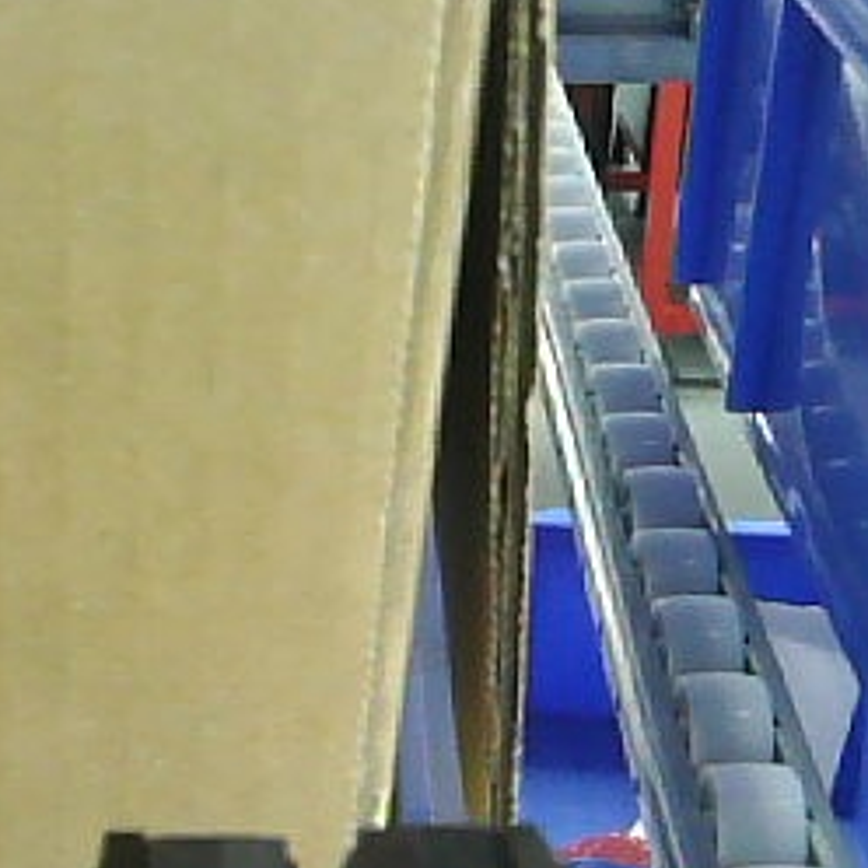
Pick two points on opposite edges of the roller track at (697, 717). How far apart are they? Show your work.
Actual span ≈ 4.6 cm
Opposite edges: (626, 744), (784, 686)
Span in pixels = √((784 − 626)² + (744 − 686)²) = 168 px
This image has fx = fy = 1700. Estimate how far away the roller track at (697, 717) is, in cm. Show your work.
Distance = focal length × actual span / span in pixels = 1700 × 4.6 / 168 = 46.5 cm
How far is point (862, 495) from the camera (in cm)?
46.7
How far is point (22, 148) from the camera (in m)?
0.162
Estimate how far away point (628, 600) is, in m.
0.510
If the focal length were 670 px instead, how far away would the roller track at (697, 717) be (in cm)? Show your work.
Distance = focal length × actual span / span in pixels = 670 × 4.6 / 168 = 18.3 cm
